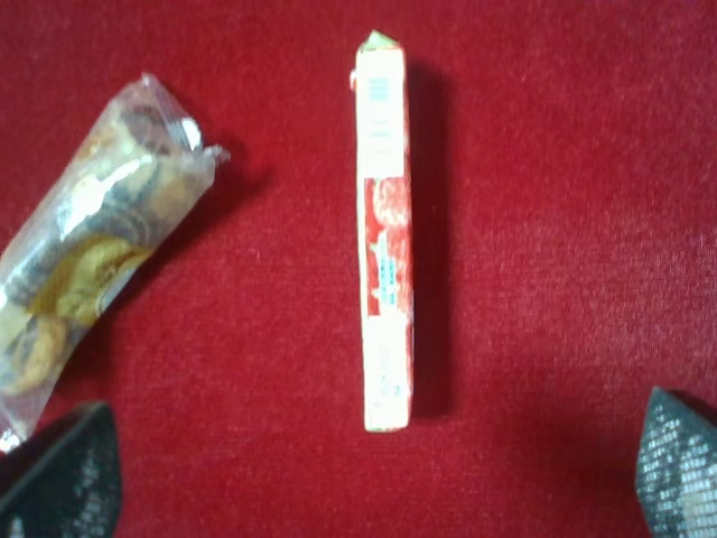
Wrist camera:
Where along the depth axis is the surface at 597,34, counting from the camera, in metres? Number only.
0.238

Which of the two, the surface at 154,504 or the surface at 419,20, is further from the camera?
surface at 154,504

What's the distance to the surface at 48,112 from the camera position, in metres? Number only.
0.261

Straight-line distance, the surface at 597,34 to the surface at 154,504, in metres? Number only.
0.248

Distance from the surface at 48,112 to the surface at 700,56, in metres? Number only.
0.238

Estimate how far from the lens the surface at 262,258 is. [metres] Number only.
0.261

What's the distance from my viewpoint to the surface at 700,56, in metres? Number only.
0.235

